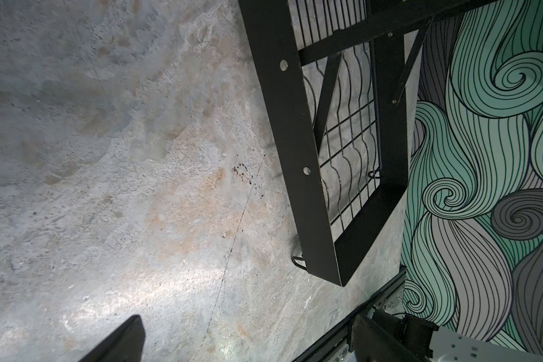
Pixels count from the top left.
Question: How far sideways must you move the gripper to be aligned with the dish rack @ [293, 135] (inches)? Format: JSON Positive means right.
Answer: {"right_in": 1.8}

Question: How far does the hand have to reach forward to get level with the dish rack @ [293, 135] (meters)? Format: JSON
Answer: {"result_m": 0.160}

